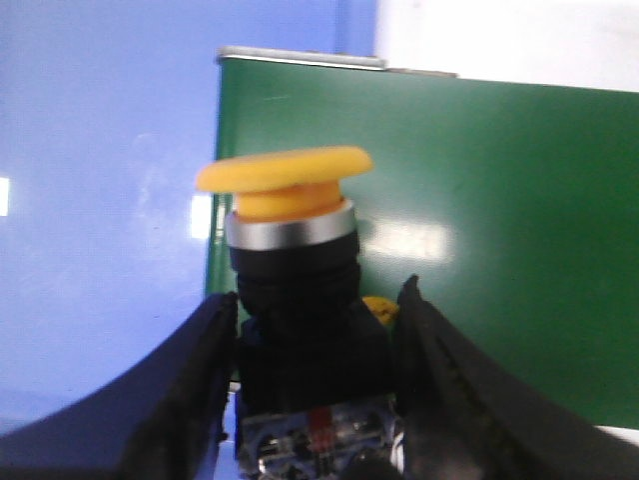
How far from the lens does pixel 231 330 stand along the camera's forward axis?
114 millimetres

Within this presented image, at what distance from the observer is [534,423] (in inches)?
2.72

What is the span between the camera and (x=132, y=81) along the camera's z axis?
0.992 feet

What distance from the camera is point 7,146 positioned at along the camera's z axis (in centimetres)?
30.5

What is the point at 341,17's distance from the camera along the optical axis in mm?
295

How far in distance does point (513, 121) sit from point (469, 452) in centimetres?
18.0

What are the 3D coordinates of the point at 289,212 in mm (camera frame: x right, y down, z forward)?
(-7, -1, 108)

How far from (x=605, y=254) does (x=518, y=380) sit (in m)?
0.170

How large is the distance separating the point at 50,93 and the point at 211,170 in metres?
0.251

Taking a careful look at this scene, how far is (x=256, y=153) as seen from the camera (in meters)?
0.231

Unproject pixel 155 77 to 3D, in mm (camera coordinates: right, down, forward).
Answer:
(-101, -86, 302)

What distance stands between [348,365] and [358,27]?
0.238 metres

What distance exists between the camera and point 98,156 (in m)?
0.302

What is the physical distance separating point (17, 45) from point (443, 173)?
0.273m

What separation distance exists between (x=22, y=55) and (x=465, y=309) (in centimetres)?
30.1

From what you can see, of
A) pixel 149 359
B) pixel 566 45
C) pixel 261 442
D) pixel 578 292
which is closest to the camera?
pixel 149 359

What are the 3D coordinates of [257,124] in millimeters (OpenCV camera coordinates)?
(-30, -44, 231)

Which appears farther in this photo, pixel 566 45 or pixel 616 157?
pixel 566 45

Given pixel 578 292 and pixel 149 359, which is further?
pixel 578 292

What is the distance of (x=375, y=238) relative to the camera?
227 mm

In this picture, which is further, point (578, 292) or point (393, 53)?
point (393, 53)

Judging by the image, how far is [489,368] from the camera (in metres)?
0.085

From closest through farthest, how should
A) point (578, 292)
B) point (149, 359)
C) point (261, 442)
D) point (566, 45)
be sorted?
point (149, 359), point (261, 442), point (578, 292), point (566, 45)
